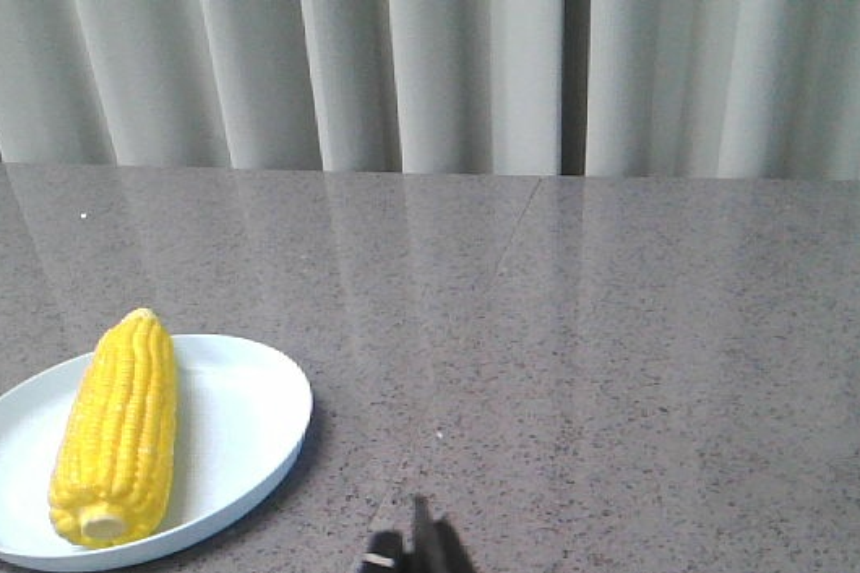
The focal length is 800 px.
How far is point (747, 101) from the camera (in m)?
0.671
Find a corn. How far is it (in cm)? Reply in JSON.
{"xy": [119, 422], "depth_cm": 37.4}
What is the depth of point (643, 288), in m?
0.541
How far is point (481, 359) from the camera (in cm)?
48.1
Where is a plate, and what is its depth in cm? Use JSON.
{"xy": [237, 406], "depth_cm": 45.2}
